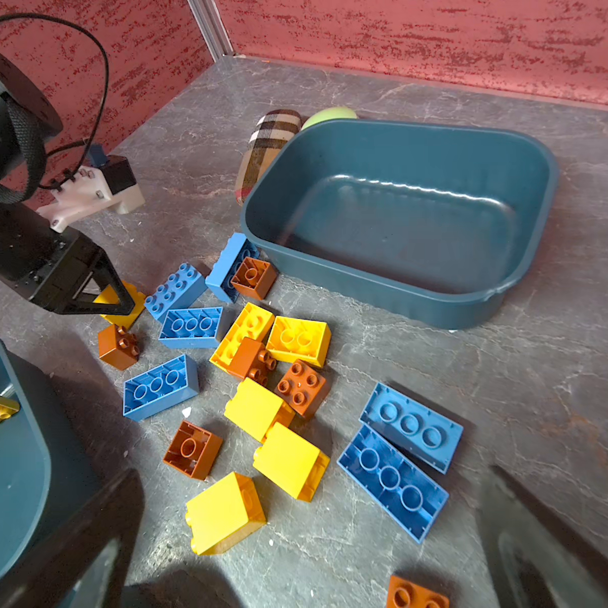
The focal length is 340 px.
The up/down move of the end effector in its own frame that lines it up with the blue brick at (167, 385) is 4.8 inches down.
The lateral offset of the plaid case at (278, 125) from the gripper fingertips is 1.1 inches to the left.
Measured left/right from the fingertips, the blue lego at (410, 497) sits 2.7 inches to the right.
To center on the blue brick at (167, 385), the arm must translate left.
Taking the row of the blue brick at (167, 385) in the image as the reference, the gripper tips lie below it.
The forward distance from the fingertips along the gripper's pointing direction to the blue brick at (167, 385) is 7.1 inches.
